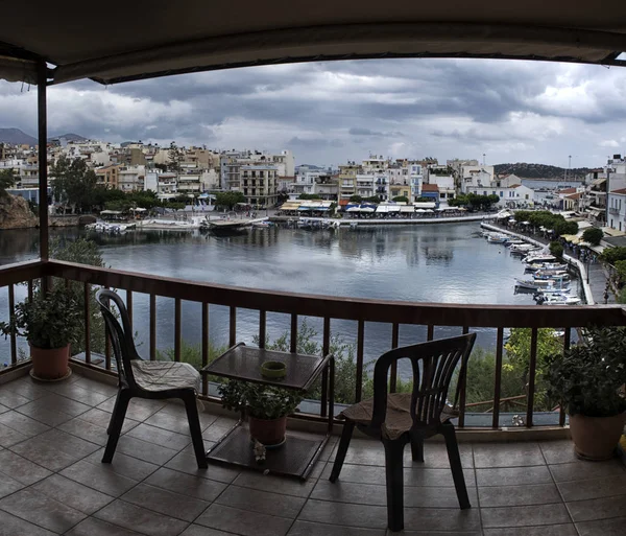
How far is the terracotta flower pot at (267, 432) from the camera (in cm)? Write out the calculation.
Endpoints: (249, 431), (285, 431)
Actual size ≈ 14.9 cm
Size in pixels = 285 − 249 = 36 px
Focal length ≈ 570 px
Depth = focal length × actual size ÷ size in pixels = 570 × 14.9 ÷ 36 = 235.9 cm
